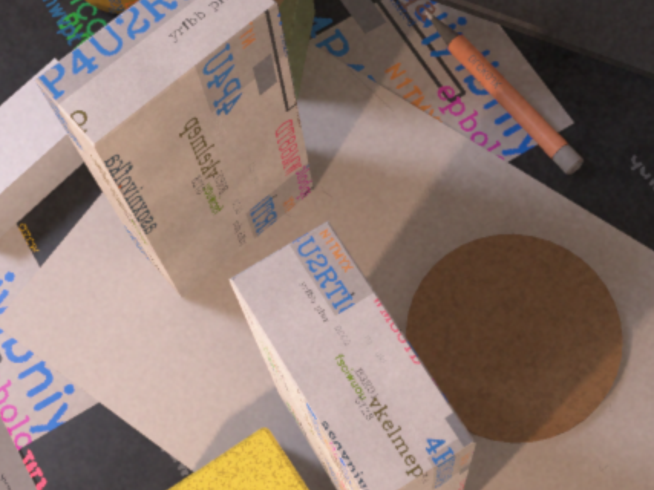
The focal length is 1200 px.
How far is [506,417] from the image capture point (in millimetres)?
555

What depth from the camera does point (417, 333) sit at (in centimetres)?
57.2

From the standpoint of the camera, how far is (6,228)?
0.607 m

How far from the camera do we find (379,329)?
392 millimetres

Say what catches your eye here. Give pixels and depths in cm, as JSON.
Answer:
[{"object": "box", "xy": [357, 389], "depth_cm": 38.6}, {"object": "coaster", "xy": [516, 336], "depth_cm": 56.8}]

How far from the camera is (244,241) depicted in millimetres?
590

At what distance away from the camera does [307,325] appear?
1.294 feet

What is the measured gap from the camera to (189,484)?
0.523m

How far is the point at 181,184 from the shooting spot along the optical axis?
19.44 inches
